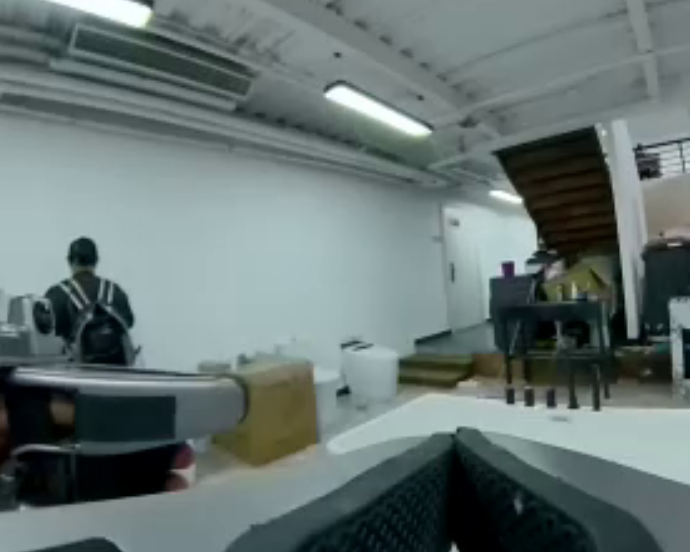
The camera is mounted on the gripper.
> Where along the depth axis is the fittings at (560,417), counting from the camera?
134 cm.
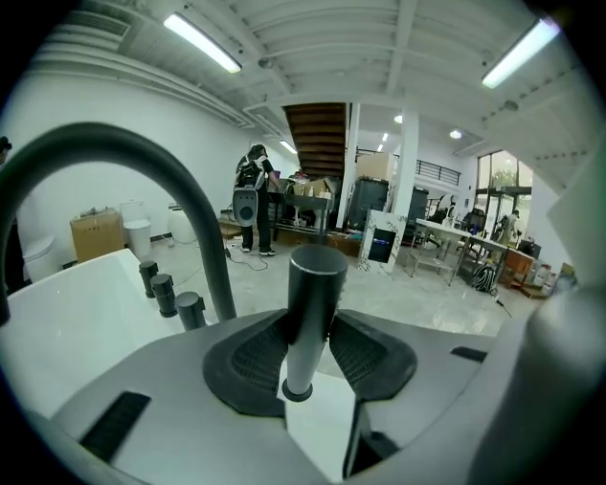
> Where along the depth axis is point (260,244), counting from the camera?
193 cm.
